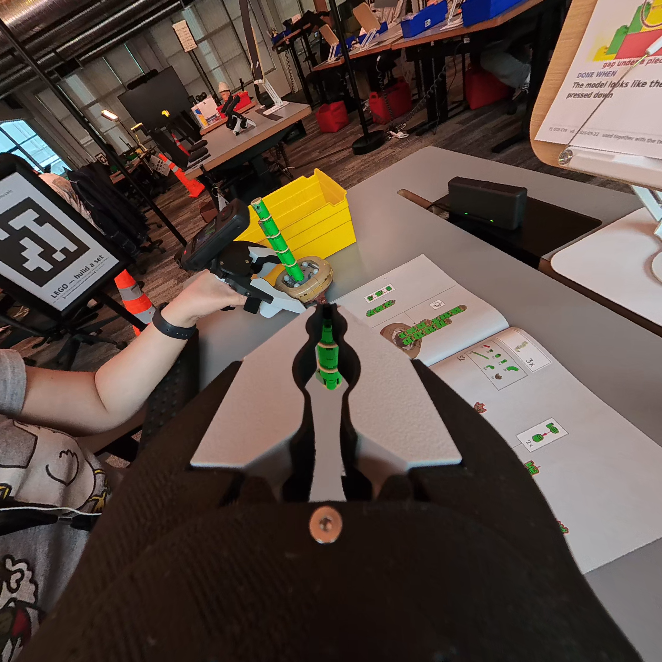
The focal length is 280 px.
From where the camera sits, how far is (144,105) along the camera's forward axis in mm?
4907

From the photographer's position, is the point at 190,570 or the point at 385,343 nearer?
the point at 190,570

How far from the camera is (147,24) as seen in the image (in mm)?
4882

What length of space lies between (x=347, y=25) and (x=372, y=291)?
200.10 inches

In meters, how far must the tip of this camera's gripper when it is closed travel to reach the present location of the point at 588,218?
0.446

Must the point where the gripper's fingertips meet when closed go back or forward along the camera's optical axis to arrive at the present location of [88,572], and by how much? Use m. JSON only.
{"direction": "back", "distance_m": 0.106}

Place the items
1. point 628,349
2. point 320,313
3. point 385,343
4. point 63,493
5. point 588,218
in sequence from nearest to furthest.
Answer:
point 385,343
point 320,313
point 628,349
point 63,493
point 588,218

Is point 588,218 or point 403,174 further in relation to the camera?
point 403,174

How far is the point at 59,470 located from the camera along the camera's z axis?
0.341 m

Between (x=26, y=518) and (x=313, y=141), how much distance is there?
192.85 inches

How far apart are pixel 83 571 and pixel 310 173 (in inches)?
145.89

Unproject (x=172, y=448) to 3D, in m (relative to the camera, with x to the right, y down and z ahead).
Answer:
(-0.039, 0.028, 0.067)

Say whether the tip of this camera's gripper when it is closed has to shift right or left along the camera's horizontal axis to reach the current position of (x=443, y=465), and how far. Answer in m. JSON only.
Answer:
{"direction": "right", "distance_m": 0.027}

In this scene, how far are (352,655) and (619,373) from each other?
1.107 feet

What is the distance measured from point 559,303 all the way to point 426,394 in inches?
13.23

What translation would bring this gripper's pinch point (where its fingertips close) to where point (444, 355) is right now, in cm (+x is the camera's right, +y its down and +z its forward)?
(13.5, 4.2, 17.3)

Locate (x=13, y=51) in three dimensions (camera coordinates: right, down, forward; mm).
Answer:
(-4748, -4181, 4150)

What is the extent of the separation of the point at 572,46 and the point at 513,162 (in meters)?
2.057

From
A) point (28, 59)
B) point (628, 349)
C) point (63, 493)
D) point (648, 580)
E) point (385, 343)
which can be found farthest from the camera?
point (28, 59)

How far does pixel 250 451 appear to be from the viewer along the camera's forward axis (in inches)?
2.62

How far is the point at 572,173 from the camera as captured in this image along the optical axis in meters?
1.540

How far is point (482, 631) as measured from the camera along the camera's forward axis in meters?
0.039

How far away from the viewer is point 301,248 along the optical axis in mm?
533

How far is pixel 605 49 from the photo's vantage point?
0.744 ft

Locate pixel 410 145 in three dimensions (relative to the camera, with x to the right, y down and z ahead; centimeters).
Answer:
(76.0, -177.9, 266.6)

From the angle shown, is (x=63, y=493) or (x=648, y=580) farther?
(x=63, y=493)

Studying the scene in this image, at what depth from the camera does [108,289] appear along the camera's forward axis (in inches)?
120.37
